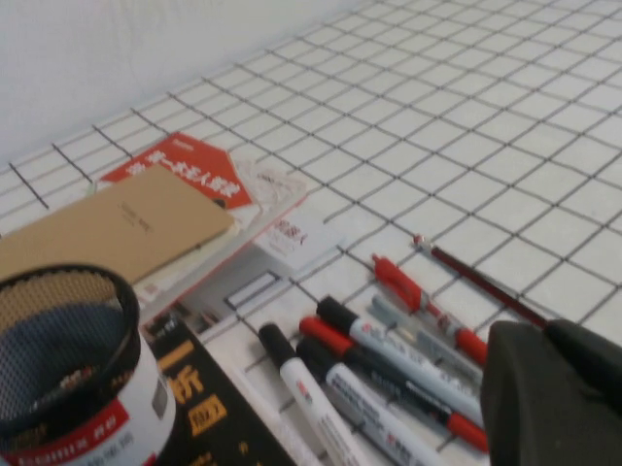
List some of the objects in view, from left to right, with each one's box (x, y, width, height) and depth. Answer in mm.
black mesh pen holder: [0, 265, 140, 189]; 295 mm
brown notebook: [0, 166, 234, 117]; 458 mm
black book: [146, 315, 149, 151]; 305 mm
white marker with black cap: [259, 323, 109, 143]; 321 mm
white marker with black cap: [296, 337, 150, 129]; 309 mm
red and black marker: [299, 316, 189, 136]; 351 mm
white marker with black cap: [317, 296, 166, 131]; 345 mm
gray pen: [370, 295, 113, 91]; 391 mm
red pen: [372, 255, 115, 111]; 407 mm

